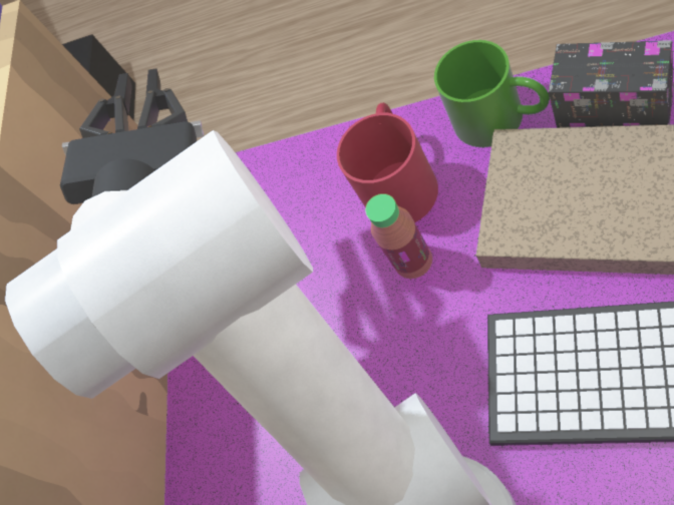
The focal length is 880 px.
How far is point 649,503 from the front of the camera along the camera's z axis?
2.507ft

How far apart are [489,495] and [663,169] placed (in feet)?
1.175

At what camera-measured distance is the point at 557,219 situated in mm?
878

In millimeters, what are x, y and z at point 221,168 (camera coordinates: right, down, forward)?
(-60, -43, 456)

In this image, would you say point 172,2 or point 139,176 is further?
point 172,2

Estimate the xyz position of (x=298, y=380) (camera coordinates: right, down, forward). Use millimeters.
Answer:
(-23, 76, 523)

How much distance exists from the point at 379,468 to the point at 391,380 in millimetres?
314

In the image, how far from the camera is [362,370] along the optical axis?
1.899 feet

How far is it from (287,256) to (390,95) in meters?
1.578

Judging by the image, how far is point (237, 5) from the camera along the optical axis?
2301mm

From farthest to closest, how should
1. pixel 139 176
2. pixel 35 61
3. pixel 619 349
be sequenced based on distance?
1. pixel 35 61
2. pixel 619 349
3. pixel 139 176

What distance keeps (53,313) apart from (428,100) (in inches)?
23.72

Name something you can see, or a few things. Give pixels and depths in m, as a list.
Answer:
- bottle [398, 236]: 0.865 m
- box [590, 199]: 0.875 m
- mug [381, 156]: 0.992 m

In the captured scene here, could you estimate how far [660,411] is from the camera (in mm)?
778

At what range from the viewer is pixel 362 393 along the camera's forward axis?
0.565 meters

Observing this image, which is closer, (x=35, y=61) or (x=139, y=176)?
(x=139, y=176)

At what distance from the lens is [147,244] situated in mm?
453

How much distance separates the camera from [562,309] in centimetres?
85.5
